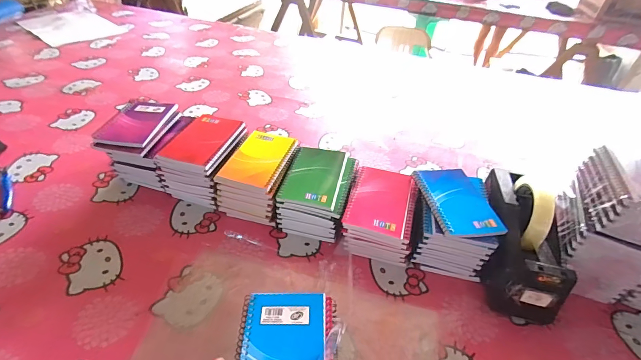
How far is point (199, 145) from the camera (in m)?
0.532
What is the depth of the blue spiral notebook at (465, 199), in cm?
47.3
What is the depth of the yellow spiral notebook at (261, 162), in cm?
53.0
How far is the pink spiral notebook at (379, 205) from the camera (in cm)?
49.2
